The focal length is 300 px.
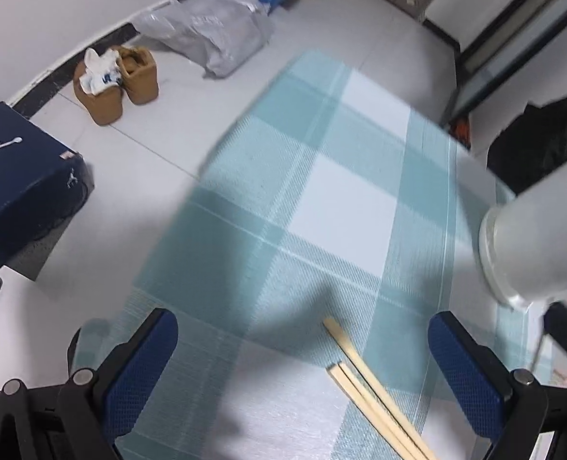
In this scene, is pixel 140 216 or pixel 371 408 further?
pixel 140 216

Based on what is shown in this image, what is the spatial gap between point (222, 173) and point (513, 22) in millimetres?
2072

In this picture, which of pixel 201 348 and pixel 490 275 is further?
pixel 490 275

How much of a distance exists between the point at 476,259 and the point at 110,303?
0.580 meters

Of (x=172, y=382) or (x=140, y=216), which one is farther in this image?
(x=140, y=216)

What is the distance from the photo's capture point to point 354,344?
171 mm

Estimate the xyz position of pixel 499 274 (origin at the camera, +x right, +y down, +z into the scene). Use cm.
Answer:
(19.3, 4.0, 21.5)

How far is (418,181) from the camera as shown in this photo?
0.246 metres

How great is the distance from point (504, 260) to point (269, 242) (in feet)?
0.674

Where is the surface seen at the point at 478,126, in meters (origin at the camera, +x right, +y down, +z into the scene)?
(0.795, -0.429, 0.985)

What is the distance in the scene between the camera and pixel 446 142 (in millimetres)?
288

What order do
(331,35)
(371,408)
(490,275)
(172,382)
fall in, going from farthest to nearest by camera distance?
1. (331,35)
2. (490,275)
3. (371,408)
4. (172,382)

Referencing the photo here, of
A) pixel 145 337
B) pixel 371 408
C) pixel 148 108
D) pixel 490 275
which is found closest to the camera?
pixel 145 337

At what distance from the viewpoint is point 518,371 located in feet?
0.192

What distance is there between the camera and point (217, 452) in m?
0.122

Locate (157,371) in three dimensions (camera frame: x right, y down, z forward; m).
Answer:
(-0.044, 0.048, 0.087)

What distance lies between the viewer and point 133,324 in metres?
0.134

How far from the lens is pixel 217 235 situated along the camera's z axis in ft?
0.549

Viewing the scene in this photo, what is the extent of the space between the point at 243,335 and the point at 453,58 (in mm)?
2303

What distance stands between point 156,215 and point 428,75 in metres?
1.472

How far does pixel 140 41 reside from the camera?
0.741m

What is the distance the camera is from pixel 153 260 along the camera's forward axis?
0.150 m

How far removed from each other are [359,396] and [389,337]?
0.046 meters
